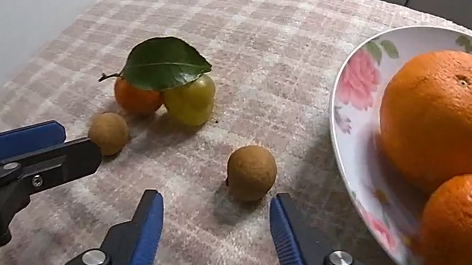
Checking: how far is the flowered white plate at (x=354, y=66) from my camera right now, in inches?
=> Close to 6.2 in.
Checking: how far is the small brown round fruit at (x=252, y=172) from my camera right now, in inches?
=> Close to 5.6 in.
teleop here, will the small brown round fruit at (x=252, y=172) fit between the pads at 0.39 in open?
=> No.
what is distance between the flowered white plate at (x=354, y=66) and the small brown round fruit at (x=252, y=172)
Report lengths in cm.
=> That's roughly 8.3 cm.
